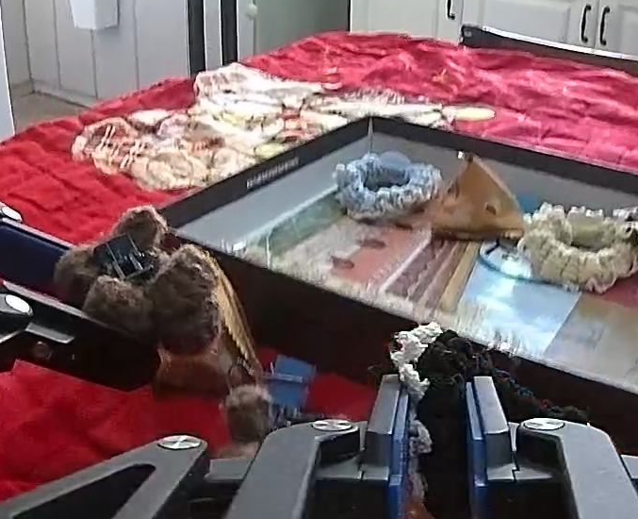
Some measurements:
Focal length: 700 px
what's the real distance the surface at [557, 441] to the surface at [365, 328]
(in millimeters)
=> 196 millimeters
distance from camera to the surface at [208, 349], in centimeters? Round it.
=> 22 centimeters
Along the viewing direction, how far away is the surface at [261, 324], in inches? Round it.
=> 13 inches
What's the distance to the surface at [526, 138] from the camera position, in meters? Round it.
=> 0.57 meters
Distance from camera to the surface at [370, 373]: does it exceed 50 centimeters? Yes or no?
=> no
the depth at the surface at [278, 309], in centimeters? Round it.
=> 31 centimeters
